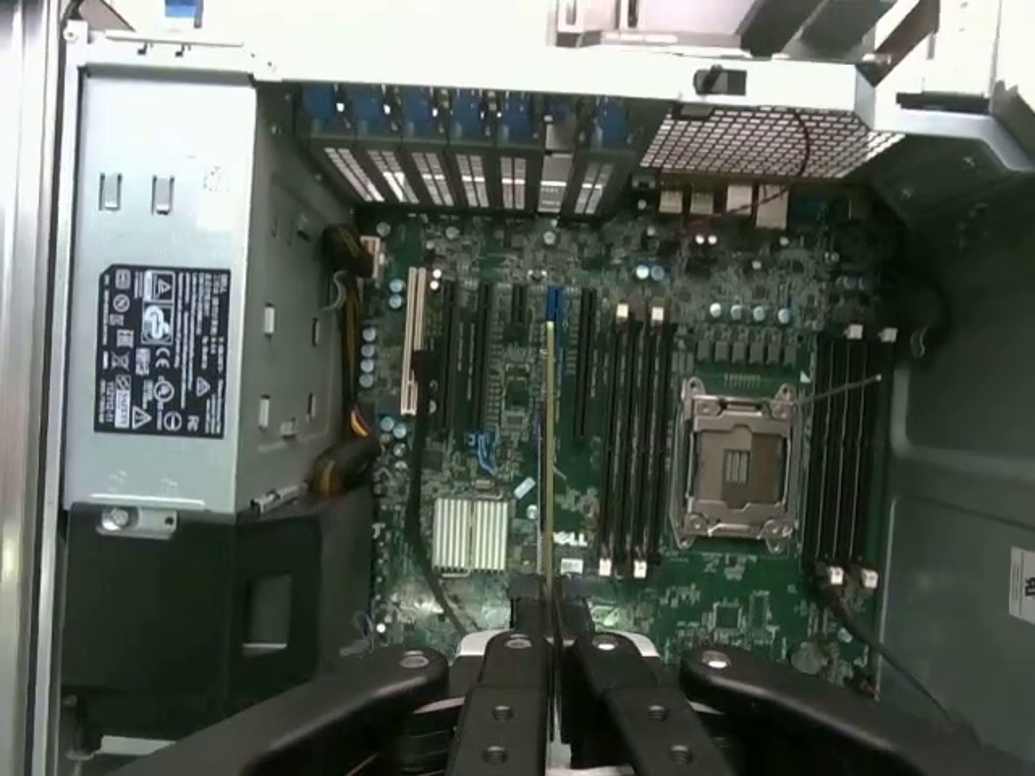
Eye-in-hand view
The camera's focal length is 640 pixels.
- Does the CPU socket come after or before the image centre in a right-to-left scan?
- before
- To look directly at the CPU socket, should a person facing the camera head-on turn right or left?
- left
